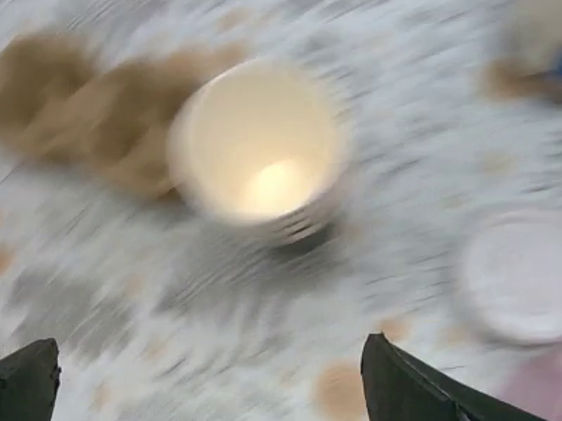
Q1. Which one's closer to the fingers, the white lid at x=534, y=266 or the cup at x=257, y=144? Answer in JSON.
A1. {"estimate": "cup"}

